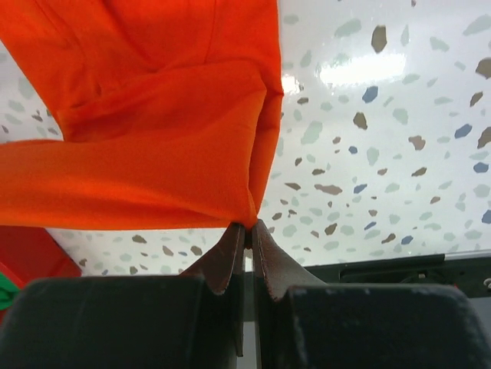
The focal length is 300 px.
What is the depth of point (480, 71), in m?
0.254
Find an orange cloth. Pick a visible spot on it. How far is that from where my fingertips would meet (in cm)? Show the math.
Where the fingertips would meet: at (248, 225), depth ≈ 14.9 cm
Orange cloth: at (161, 91), depth ≈ 26.9 cm
Forward = object depth - fingertip depth = 26.9 - 14.9 = 12.0 cm
Right of the fingertips ≈ -7.9 cm
Down from the fingertips ≈ -10.5 cm
Straight-line distance = √(forward² + right² + down²) = √(12.0² + (-7.9)² + (-10.5)²) = 17.8 cm
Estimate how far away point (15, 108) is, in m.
0.302
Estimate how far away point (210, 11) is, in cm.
23.7
